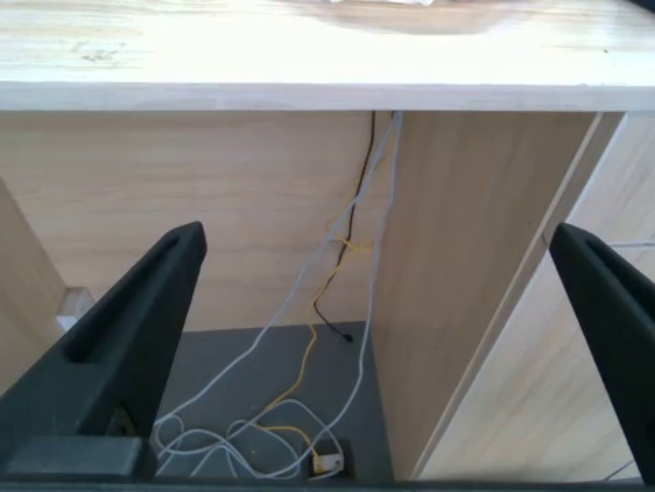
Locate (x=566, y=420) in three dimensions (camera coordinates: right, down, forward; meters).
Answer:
(0.360, 0.262, 0.651)

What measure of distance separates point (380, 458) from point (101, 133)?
88.6 cm

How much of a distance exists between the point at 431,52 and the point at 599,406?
59.0 cm

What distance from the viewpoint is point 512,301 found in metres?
0.446

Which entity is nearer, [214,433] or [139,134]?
[139,134]

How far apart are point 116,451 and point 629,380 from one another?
0.325ft

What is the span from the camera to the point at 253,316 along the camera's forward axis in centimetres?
118.9

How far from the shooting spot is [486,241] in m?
0.497

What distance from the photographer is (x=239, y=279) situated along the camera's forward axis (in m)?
1.081

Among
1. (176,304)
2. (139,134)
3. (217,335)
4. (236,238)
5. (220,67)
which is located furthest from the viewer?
(217,335)

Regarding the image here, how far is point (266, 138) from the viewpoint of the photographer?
81.2 centimetres

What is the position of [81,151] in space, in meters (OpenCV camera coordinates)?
(-0.434, -0.166, 0.809)

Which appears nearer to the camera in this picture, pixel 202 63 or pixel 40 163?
pixel 202 63

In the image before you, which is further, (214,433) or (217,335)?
(217,335)

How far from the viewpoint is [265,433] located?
104.7 cm

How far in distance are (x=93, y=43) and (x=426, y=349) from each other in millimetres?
619

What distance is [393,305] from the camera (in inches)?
36.54

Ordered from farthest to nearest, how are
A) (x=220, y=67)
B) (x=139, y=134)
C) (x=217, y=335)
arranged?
(x=217, y=335) > (x=139, y=134) > (x=220, y=67)

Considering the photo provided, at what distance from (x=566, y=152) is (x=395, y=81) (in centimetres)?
16.7

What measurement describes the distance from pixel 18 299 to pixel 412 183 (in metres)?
0.768

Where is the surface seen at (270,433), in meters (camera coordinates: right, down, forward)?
(-0.133, 0.441, 1.047)

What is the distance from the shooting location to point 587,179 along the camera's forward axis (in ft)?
1.105

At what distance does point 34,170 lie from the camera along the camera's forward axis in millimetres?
830
